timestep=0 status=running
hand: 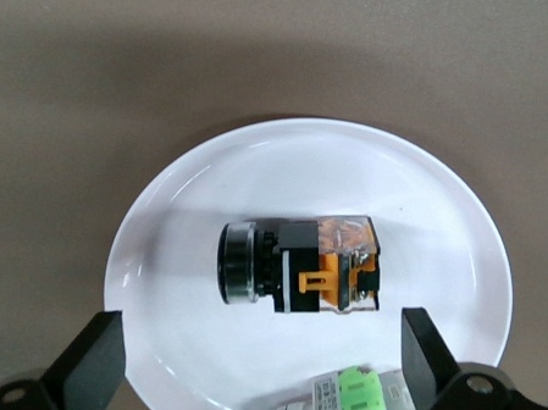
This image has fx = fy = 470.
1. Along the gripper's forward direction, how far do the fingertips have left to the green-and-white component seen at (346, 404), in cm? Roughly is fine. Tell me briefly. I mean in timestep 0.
5 cm.
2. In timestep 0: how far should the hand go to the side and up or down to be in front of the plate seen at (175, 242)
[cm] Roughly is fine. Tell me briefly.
4 cm left and 1 cm up, then it's aligned.
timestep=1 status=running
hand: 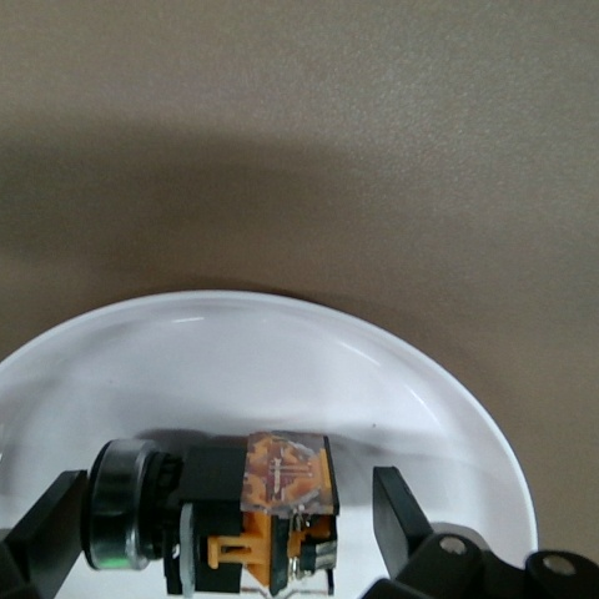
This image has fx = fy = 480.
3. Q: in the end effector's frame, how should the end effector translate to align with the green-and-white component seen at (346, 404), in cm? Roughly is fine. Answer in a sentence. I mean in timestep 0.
You'd go 4 cm right and 7 cm down.
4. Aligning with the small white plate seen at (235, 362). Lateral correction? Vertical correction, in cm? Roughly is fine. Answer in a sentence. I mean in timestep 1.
Shift it 0 cm right and 4 cm up.
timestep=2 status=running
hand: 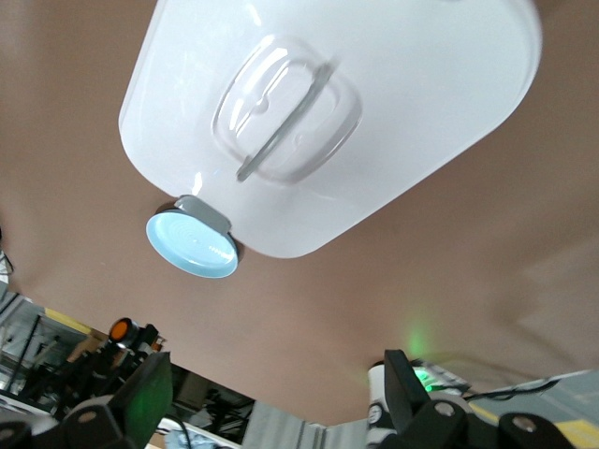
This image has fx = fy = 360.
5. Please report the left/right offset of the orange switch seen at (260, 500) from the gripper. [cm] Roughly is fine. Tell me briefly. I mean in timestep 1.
Maybe 1 cm right.
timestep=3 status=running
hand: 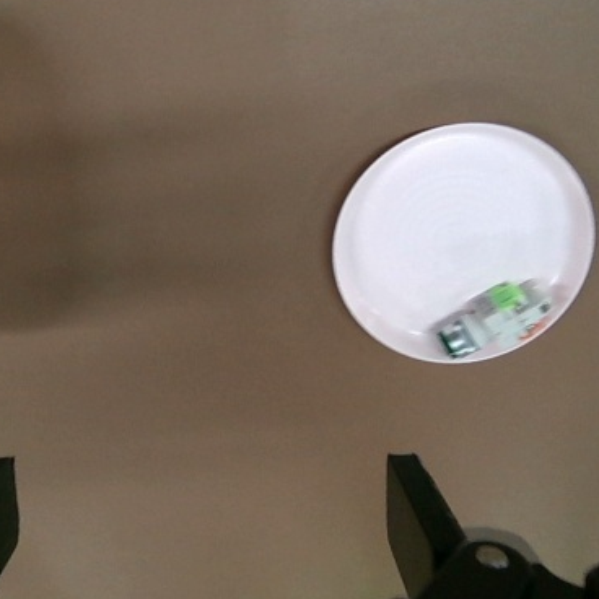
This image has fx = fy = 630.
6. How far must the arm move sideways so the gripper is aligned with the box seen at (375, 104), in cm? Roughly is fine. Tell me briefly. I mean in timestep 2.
About 7 cm right.
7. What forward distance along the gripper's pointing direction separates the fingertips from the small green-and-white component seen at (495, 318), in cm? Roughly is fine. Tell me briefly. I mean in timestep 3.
Close to 29 cm.
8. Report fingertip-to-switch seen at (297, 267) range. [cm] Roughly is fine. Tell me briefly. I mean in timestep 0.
Estimated at 3 cm.
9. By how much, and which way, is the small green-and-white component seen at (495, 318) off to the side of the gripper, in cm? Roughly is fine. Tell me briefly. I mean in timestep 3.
20 cm right, more or less.
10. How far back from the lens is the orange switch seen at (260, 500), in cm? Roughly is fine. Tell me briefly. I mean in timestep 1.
About 12 cm from the camera.
